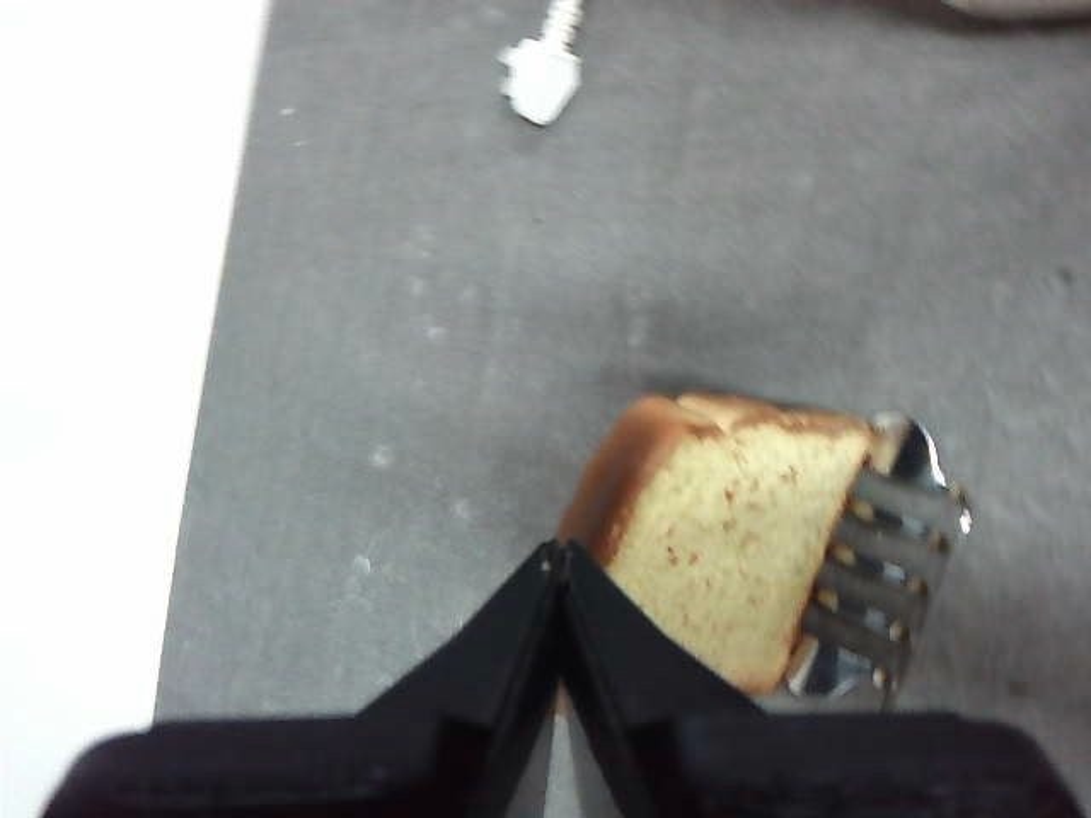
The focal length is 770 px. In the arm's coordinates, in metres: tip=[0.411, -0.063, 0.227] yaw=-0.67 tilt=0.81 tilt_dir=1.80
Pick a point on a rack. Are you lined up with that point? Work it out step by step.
Rack: pixel (870, 581)
Going straight down, the gripper lands at: (911, 526)
Offset right in the picture ≈ -0.016 m
Offset up in the picture ≈ -0.022 m
Picture right, in the arm's axes = (cos(yaw), sin(yaw)) = (cos(-0.67), sin(-0.67)) = (0.784, -0.621)
Picture up, in the arm's axes = (-sin(yaw), cos(yaw)) = (0.621, 0.784)
Move = offset right × picture right + offset up × picture up = -0.016 × (0.784, -0.621) + (-0.022) × (0.621, 0.784) = (-0.026, -0.007) m
Goal = tip + move = (0.411, -0.063) + (-0.026, -0.007) = (0.385, -0.070) m
Length of the move = √((-0.026)² + (-0.007)²) = 0.027 m
Lined up (within 0.02 m)? 0.027 ≥ 0.02, so no
